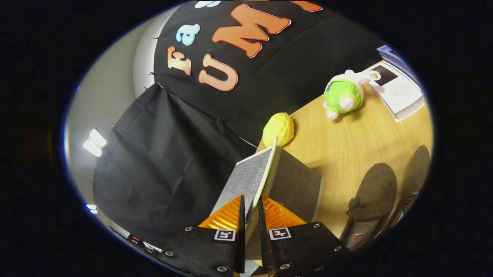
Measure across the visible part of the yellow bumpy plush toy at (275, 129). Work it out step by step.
Actual span ≈ 12.7 cm
Endpoints: (263, 130), (294, 129)
Span in the image = sqrt((294 - 263)^2 + (130 - 129)^2) = 31 px
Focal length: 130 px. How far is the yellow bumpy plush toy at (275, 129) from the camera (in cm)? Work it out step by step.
Depth = focal length * actual span / span in the image = 130 * 12.7 / 31 = 53.3 cm
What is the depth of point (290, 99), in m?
0.637
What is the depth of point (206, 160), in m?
0.957
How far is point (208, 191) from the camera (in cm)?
90.2
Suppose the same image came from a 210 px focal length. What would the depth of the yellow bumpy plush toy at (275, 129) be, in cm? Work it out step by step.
Depth = focal length * actual span / span in the image = 210 * 12.7 / 31 = 86.0 cm
